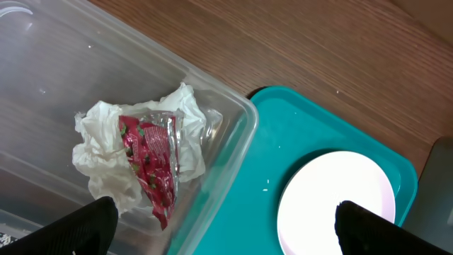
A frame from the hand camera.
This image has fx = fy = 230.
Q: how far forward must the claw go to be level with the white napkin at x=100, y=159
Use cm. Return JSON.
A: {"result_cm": 13.6}
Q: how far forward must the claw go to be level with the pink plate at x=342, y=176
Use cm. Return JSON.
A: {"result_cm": 20.1}
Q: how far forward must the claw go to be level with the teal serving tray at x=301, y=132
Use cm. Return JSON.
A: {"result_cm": 22.3}
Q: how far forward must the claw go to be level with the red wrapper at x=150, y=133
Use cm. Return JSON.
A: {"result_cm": 13.9}
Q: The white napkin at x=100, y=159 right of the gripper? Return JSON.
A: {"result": false}
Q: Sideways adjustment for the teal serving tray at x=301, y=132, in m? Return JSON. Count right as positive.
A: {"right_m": 0.106}
